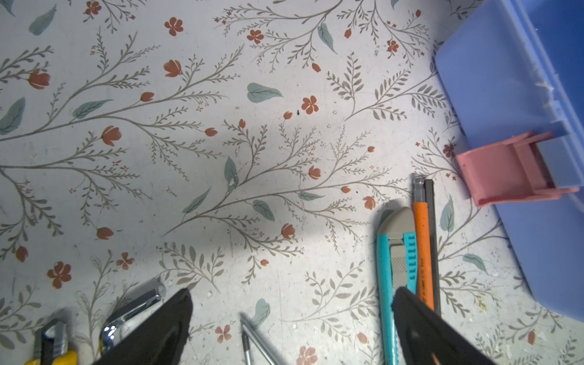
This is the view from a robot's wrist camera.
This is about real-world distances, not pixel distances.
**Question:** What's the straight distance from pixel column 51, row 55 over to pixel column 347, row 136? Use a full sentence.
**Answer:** The distance of pixel column 51, row 55 from pixel column 347, row 136 is about 26.5 centimeters.

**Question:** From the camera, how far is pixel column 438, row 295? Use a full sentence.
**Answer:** From the lens, pixel column 438, row 295 is about 17.2 centimeters away.

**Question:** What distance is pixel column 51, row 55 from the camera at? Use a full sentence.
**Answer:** In this image, the depth of pixel column 51, row 55 is roughly 17.5 centimeters.

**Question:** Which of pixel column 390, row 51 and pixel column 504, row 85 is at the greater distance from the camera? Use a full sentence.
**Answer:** Between pixel column 390, row 51 and pixel column 504, row 85, the more distant from the lens is pixel column 390, row 51.

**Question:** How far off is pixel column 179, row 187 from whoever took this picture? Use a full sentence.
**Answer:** The distance from the camera to pixel column 179, row 187 is 17.1 centimeters.

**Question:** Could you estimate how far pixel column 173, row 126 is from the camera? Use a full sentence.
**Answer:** The picture puts pixel column 173, row 126 at a depth of 17.7 centimeters.

